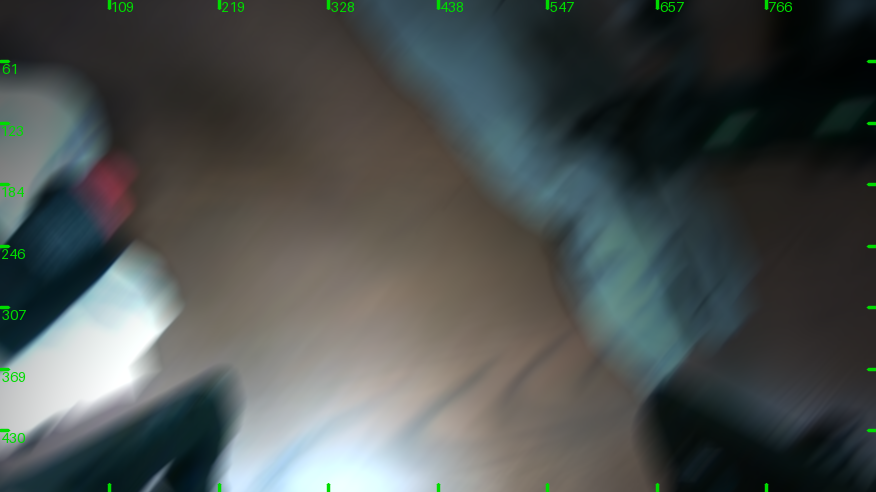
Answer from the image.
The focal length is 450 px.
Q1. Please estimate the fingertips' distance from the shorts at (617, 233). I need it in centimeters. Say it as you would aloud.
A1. forty centimetres

